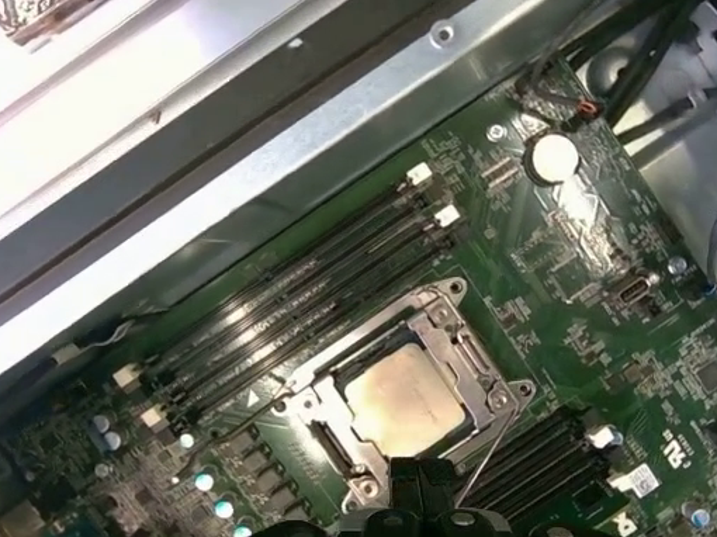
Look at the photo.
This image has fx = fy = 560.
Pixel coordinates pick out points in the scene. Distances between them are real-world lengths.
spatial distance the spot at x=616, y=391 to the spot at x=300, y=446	14.6cm
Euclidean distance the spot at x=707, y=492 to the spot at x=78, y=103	35.2cm
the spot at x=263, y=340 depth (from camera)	25.1cm
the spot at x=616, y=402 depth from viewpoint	24.9cm
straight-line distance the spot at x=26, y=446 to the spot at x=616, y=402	27.0cm
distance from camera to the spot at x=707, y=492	25.0cm
